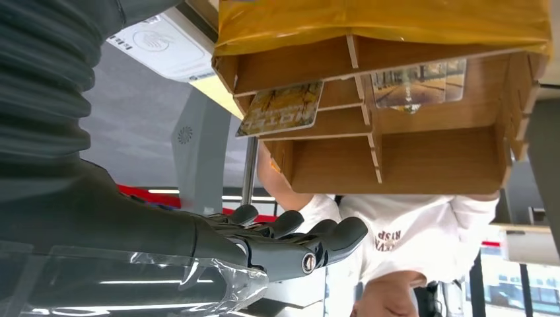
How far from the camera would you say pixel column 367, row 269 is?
around 83.9 cm
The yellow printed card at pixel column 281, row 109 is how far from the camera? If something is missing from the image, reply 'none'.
around 18.3 cm
